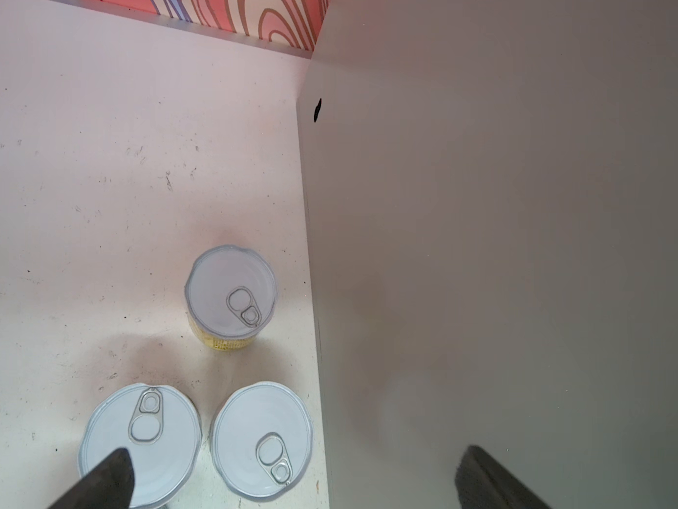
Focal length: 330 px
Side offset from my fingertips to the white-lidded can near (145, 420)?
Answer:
9.9 cm to the left
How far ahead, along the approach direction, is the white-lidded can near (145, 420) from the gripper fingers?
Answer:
9.9 cm
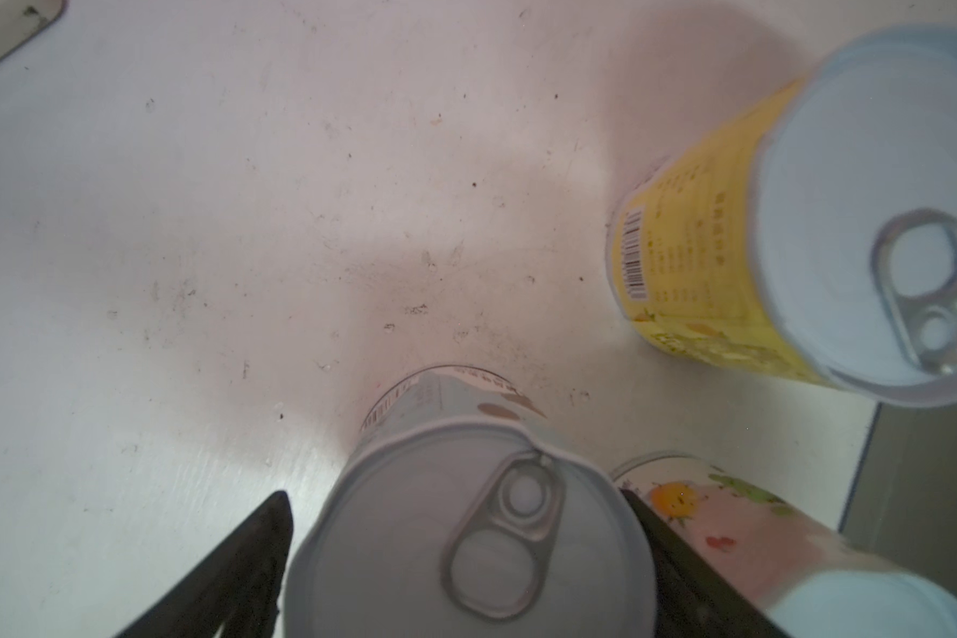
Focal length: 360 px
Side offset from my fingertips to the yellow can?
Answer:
6.6 cm to the right
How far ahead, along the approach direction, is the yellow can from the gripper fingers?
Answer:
1.3 cm
